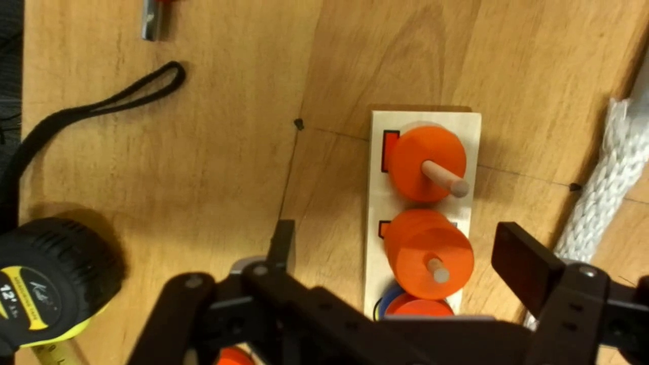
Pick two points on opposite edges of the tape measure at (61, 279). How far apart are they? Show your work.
Real size: about 6.1 cm
Endpoints: (61, 218), (61, 340)
Size in pixels = 340 - 218 = 122 px
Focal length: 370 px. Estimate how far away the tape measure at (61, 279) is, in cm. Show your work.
Depth = focal length * real size / size in pixels = 370 * 6.1 / 122 = 18.5 cm
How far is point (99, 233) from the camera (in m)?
0.210
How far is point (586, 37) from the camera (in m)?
0.183
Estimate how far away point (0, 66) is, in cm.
63.3
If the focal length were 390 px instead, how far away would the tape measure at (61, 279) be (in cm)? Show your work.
Depth = focal length * real size / size in pixels = 390 * 6.1 / 122 = 19.5 cm
